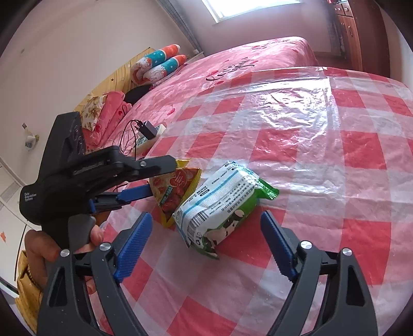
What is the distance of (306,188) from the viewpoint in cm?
12.9

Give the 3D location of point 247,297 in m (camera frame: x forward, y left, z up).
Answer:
(0.096, -0.031, -0.103)

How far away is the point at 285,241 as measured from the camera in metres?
0.07

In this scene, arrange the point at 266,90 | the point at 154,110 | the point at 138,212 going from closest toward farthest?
1. the point at 138,212
2. the point at 266,90
3. the point at 154,110

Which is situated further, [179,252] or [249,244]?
[179,252]

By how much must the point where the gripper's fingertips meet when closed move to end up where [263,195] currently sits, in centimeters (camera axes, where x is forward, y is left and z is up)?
(0.1, -4.7, 1.6)

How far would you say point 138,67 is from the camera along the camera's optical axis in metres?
1.52

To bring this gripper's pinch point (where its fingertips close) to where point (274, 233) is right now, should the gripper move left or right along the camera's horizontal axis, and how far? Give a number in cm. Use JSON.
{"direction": "right", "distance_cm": 4.0}

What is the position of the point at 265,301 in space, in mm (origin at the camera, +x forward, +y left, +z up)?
(87, -45, -102)

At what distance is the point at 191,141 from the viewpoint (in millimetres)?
276

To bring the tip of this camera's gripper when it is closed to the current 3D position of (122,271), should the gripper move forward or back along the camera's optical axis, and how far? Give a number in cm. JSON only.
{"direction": "back", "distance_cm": 6.8}

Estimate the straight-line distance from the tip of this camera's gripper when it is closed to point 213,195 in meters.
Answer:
0.02

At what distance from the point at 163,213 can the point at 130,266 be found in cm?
11.3

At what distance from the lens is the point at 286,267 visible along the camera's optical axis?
65 millimetres

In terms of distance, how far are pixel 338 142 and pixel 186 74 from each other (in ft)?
4.70

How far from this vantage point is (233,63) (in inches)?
31.50

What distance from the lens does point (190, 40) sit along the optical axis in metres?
2.13

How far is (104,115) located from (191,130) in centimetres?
146.7

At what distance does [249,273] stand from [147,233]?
3.50 inches

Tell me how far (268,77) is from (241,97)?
87 mm

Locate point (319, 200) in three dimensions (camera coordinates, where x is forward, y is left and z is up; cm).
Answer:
(11.5, -10.0, -2.6)

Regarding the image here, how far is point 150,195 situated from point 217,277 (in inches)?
5.74

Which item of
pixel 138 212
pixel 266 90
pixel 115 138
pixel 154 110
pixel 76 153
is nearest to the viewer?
pixel 76 153

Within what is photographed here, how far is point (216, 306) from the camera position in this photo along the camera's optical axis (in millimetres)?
100

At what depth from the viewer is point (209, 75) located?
83.0 cm

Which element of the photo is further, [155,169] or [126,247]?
[155,169]

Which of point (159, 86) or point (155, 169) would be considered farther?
point (159, 86)
